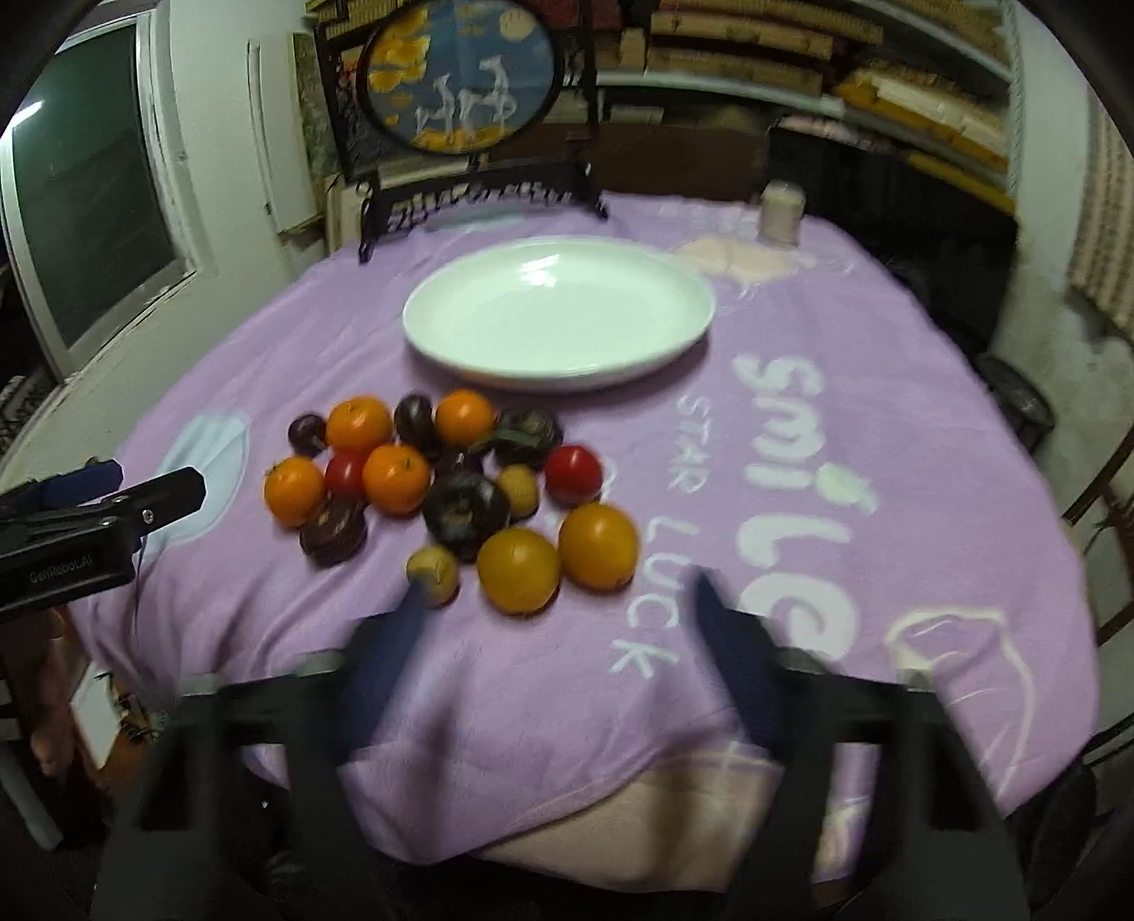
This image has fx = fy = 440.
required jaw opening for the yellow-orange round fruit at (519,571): 36 mm
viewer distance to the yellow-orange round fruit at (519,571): 172 mm
